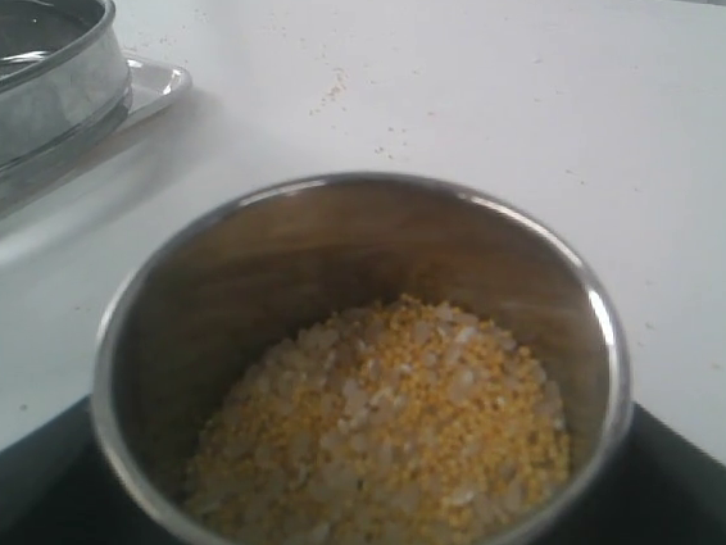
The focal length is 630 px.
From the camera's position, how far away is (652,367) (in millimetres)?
194

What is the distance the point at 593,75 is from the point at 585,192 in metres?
0.119

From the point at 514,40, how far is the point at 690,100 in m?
0.123

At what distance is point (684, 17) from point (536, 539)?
0.425 m

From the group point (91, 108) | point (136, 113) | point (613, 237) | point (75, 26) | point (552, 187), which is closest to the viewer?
point (613, 237)

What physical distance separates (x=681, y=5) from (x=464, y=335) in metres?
0.402

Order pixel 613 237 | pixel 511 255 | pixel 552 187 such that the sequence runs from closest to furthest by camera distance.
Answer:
1. pixel 511 255
2. pixel 613 237
3. pixel 552 187

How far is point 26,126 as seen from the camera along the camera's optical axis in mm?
273

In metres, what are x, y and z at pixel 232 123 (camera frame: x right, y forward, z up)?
(-0.072, 0.348, 0.083)

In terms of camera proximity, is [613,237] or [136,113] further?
[136,113]

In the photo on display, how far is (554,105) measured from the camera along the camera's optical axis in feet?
1.071

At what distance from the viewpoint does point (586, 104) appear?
324 millimetres

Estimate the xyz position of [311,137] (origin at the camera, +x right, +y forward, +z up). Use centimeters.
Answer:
(-2.7, 32.7, 7.0)

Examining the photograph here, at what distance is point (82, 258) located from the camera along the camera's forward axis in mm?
267

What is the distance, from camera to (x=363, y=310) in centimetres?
12.1

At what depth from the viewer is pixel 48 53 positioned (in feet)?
1.328

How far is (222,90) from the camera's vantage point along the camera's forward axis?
0.383 m

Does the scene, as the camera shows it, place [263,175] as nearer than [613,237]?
No

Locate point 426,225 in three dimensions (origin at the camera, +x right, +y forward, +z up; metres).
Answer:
(0.011, 0.111, 0.008)

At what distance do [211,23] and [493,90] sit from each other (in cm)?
25.0

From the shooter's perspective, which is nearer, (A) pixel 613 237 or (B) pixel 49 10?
(A) pixel 613 237

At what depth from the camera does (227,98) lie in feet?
1.227

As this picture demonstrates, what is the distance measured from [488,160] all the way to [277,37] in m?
0.224
